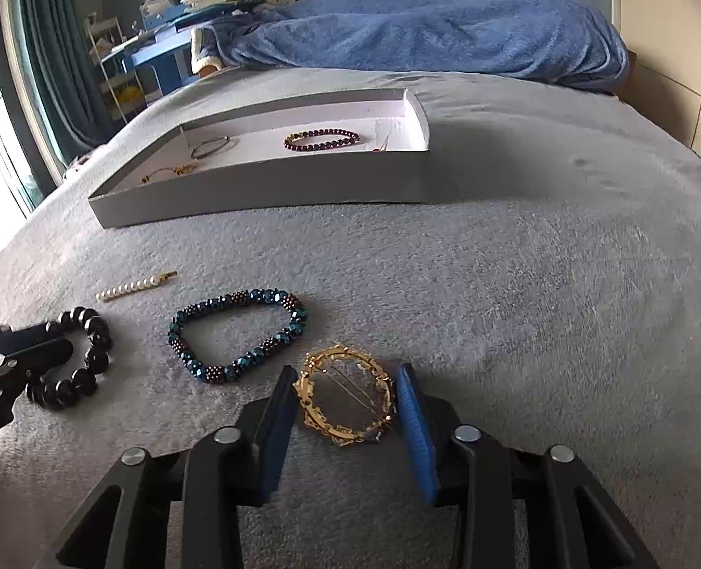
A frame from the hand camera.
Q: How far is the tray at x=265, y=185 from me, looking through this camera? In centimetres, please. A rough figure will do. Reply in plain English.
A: It's about 20 cm away.
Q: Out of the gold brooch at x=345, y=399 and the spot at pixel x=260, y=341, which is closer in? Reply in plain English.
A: The gold brooch at x=345, y=399 is nearer the lens.
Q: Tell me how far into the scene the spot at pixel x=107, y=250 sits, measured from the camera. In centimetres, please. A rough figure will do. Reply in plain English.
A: It's about 21 cm away.
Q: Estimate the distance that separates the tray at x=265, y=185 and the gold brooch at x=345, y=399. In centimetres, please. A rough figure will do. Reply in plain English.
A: It's about 15 cm.
